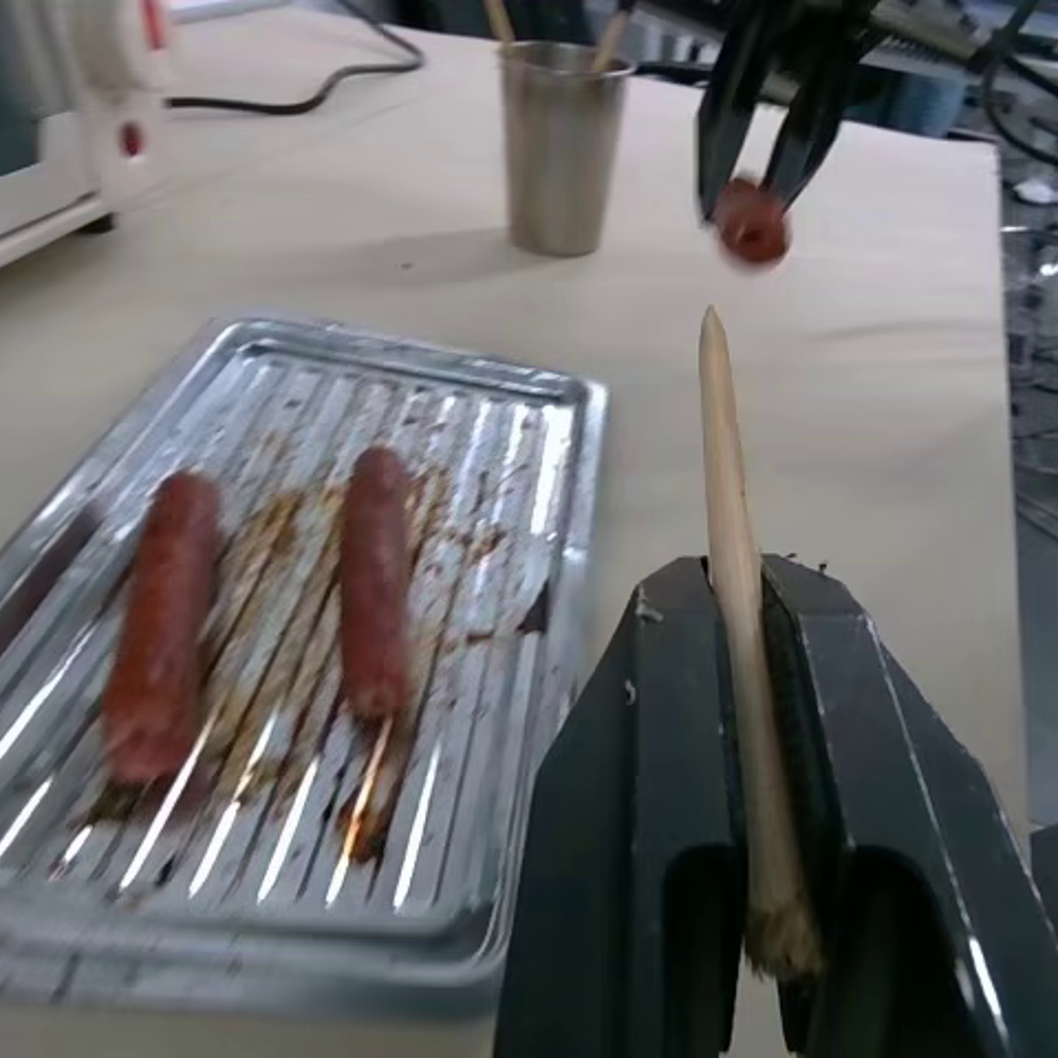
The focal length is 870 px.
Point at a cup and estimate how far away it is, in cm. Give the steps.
Pixel: (565, 144)
Endpoints: (566, 45), (566, 254)
Size in pixels = 254 - 45 = 209 px
Real size ~ 10.1 cm
Depth = focal length * real size / size in pixels = 870 * 10.1 / 209 = 42.0 cm
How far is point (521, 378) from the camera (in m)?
0.31
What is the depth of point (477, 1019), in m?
0.15
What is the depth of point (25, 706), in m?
0.19
